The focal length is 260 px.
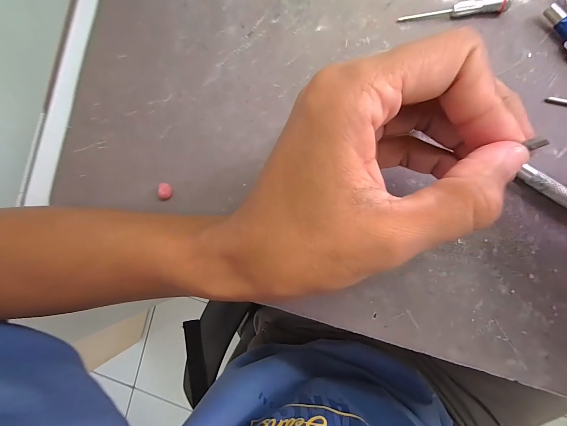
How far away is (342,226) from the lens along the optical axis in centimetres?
8.8

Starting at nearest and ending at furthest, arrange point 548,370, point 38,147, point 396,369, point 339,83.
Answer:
1. point 339,83
2. point 548,370
3. point 38,147
4. point 396,369

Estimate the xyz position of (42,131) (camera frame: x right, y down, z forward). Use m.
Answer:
(-0.190, -0.065, 0.203)

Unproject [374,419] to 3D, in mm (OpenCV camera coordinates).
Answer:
(101, 228, 285)

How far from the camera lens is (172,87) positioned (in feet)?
0.62

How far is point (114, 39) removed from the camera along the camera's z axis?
193 mm

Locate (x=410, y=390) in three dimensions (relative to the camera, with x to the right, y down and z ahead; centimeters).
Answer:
(17.4, 24.3, 35.1)

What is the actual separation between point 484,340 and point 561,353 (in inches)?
1.53

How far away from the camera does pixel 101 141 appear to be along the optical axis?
192 millimetres

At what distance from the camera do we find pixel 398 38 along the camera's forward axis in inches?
6.45

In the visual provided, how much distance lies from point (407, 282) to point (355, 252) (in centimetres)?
8.8

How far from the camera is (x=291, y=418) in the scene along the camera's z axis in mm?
235

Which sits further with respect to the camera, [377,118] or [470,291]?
[470,291]

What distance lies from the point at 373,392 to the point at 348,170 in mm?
366

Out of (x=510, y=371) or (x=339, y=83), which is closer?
(x=339, y=83)

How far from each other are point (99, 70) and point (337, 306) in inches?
9.53

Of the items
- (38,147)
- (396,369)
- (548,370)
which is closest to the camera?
(548,370)

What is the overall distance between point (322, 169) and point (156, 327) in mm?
1231

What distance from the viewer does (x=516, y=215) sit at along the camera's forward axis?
148mm

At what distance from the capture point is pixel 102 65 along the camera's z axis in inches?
7.63

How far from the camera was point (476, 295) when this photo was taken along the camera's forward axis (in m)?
0.15

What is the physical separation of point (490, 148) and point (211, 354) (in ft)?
1.44
